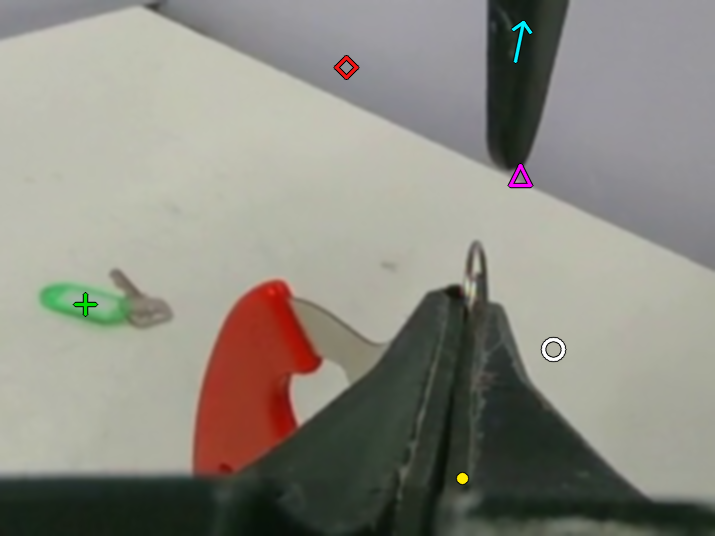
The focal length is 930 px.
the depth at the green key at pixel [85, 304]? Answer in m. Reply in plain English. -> About 0.53 m.
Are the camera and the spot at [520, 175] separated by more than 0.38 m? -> Yep
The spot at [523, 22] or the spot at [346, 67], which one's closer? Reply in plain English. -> The spot at [523, 22], it seems.
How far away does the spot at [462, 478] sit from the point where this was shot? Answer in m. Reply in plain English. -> It's roughly 0.08 m from the lens.
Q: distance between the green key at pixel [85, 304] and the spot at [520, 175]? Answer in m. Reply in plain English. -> That's roughly 0.41 m.
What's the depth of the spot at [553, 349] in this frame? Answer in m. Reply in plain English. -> Roughly 0.57 m from the viewpoint.
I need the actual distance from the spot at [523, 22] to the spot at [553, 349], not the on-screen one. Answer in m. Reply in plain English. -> I get 0.44 m.
